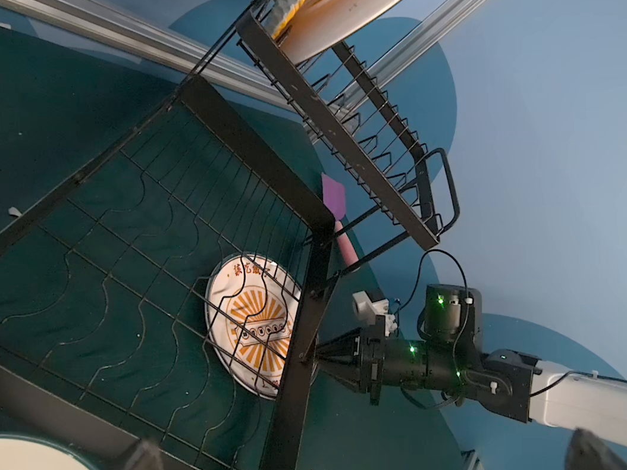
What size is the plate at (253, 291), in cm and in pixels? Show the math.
Physical size: about 15.4 cm
Edge pixels: (235, 379), (261, 256)
Size in the image = sqrt((261 - 235)^2 + (379 - 256)^2) = 126 px
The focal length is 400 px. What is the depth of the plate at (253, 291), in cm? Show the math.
Depth = focal length * physical size / size in the image = 400 * 15.4 / 126 = 48.9 cm
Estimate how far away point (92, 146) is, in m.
0.42
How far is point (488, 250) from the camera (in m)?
0.78
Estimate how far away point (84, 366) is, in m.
0.32
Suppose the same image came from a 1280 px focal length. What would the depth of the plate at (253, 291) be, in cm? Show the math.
Depth = focal length * physical size / size in the image = 1280 * 15.4 / 126 = 156.4 cm
